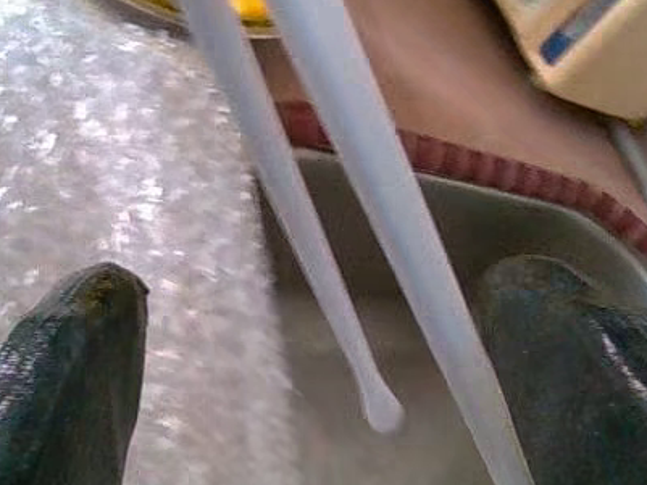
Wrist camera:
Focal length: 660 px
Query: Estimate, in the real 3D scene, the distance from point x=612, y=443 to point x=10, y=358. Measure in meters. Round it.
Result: 0.06m
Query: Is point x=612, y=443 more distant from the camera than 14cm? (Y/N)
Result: N
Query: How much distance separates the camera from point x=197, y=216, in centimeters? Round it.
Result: 20cm
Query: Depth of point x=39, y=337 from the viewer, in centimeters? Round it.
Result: 7cm
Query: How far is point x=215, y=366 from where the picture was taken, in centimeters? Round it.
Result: 17cm
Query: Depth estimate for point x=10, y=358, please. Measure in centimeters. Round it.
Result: 7cm
